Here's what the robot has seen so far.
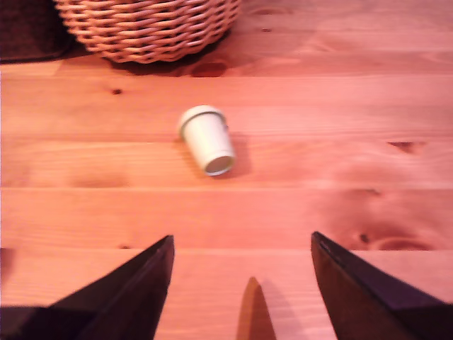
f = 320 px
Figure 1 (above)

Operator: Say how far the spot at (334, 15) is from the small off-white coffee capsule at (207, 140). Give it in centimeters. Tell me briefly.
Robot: Straight line: 28.5 cm.
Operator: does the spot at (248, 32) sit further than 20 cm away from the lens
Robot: yes
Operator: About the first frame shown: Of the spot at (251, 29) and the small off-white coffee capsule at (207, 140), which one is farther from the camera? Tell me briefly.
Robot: The spot at (251, 29) is more distant.
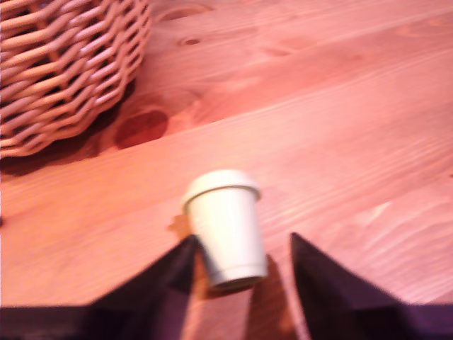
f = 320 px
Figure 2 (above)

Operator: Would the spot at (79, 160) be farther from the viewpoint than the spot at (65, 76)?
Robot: yes
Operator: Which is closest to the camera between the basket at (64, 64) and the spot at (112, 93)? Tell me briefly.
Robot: The basket at (64, 64) is nearer the lens.
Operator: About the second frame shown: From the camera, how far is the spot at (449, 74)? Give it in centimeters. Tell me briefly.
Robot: That's 22.4 cm.
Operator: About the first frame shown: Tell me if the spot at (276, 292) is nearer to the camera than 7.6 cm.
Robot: no
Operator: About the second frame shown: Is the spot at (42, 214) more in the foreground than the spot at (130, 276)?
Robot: no
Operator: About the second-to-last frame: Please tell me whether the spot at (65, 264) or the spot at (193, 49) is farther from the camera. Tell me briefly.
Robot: I think the spot at (193, 49).
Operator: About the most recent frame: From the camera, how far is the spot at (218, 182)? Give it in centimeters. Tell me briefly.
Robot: I'd say 13.1 cm.
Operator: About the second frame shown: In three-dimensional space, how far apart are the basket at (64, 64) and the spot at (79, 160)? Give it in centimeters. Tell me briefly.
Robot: roughly 5.9 cm
